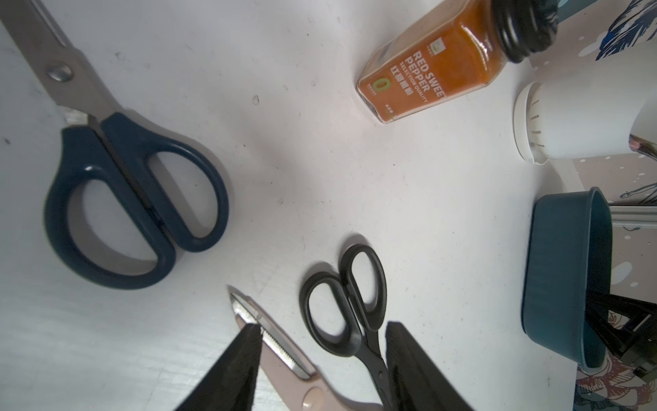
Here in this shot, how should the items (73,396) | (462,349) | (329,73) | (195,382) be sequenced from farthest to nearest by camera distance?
(462,349) > (329,73) > (195,382) > (73,396)

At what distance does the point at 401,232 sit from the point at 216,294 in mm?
156

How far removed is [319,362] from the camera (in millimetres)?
166

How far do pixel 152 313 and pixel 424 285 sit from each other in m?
0.22

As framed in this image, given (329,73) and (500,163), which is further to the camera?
(500,163)

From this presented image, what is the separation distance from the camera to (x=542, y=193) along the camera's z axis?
16.23 inches

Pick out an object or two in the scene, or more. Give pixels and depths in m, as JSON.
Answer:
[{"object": "black handles", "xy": [346, 302], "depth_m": 0.167}, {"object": "pink blade", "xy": [284, 355], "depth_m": 0.147}]

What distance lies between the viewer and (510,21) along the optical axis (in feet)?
0.34

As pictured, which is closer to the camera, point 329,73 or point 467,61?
point 467,61

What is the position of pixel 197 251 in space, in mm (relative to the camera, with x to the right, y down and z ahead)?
(-64, 24, 117)

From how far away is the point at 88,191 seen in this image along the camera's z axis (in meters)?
0.10

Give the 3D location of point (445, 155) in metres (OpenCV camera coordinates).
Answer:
(0.132, -0.047, 0.251)

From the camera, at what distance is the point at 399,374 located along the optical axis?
0.08 metres

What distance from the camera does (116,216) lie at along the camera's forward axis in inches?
4.23

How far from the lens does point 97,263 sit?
0.340 feet

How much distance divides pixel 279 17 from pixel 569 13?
1.603 ft

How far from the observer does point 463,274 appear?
26.8 centimetres

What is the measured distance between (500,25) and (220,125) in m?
0.15
